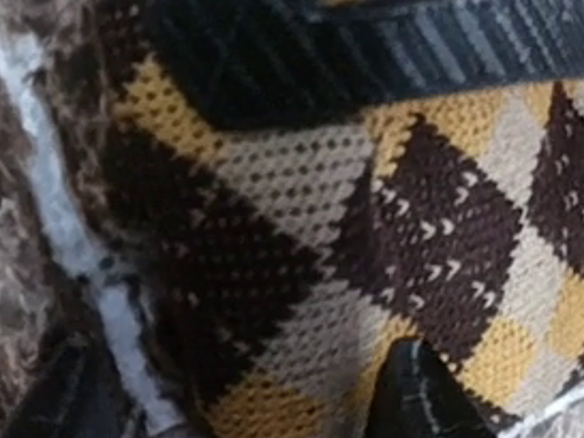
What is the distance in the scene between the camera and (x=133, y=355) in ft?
0.315

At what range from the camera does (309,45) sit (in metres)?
0.068

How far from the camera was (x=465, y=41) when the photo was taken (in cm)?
6.6

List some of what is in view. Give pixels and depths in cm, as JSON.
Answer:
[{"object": "dark brown argyle sock", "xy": [426, 223], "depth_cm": 9.2}]

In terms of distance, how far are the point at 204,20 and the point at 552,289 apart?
0.220ft

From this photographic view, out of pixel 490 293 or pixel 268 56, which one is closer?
pixel 268 56

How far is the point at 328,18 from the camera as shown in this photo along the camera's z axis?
67 millimetres

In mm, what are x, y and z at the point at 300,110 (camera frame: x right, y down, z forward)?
(1, -11, 72)

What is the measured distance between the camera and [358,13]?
0.066 metres

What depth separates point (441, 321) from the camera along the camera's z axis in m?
0.096

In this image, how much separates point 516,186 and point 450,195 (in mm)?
12

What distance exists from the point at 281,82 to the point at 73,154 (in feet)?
0.101

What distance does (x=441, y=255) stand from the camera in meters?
0.094

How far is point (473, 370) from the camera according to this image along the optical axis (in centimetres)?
10.2

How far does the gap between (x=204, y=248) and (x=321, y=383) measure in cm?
2.2

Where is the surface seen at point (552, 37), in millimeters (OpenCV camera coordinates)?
(25, -16, 64)

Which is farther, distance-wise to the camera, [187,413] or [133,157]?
[187,413]
